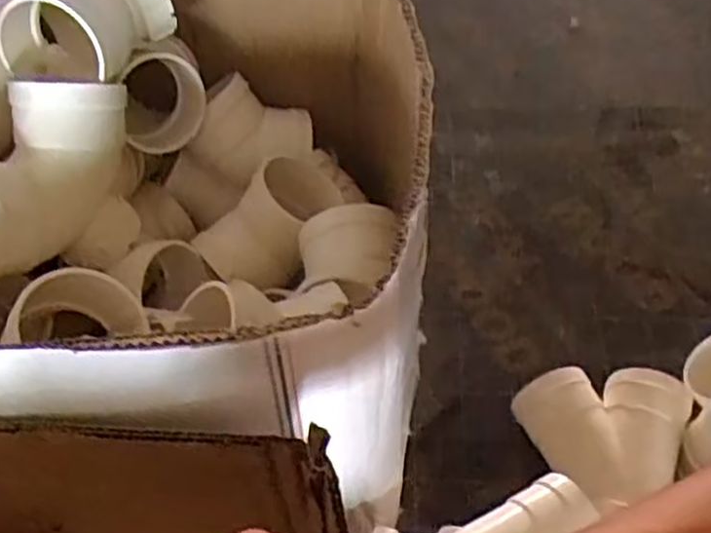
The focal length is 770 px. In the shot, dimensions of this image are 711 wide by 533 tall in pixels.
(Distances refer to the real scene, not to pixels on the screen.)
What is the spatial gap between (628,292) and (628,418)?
10.03 inches

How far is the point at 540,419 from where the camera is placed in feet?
2.449

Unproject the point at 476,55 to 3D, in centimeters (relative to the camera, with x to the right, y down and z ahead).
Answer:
(21.8, -38.1, 141.5)

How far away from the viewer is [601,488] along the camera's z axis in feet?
2.280

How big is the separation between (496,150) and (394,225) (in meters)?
0.614

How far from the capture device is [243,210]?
639mm

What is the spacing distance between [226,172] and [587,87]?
2.527ft

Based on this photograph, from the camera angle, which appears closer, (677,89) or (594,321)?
(594,321)

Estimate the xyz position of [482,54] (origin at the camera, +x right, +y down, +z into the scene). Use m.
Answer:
(0.227, -0.379, 1.403)

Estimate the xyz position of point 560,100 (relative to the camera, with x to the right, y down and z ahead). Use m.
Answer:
(0.337, -0.272, 1.294)

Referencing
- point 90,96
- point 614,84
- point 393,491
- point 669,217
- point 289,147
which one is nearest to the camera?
point 90,96

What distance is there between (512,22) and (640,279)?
0.564 meters

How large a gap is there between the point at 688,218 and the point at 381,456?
2.194 ft

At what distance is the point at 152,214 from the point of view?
28.23 inches

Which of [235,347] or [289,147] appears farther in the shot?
[289,147]

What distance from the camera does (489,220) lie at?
3.401 ft

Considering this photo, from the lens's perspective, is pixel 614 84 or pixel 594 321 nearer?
pixel 594 321

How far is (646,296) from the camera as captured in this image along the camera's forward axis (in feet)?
3.158

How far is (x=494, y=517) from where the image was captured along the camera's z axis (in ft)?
2.054

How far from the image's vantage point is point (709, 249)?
1020 millimetres

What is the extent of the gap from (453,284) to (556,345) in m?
0.146

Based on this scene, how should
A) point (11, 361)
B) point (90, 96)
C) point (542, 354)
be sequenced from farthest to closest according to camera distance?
point (542, 354) → point (90, 96) → point (11, 361)

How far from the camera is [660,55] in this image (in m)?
1.324
